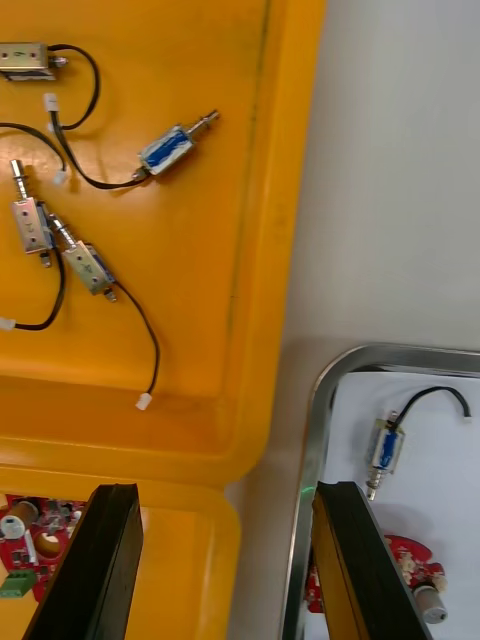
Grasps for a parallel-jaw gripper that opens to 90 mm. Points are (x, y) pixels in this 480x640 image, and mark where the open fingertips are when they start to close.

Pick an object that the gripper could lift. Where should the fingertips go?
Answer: [[142, 128], [173, 194]]

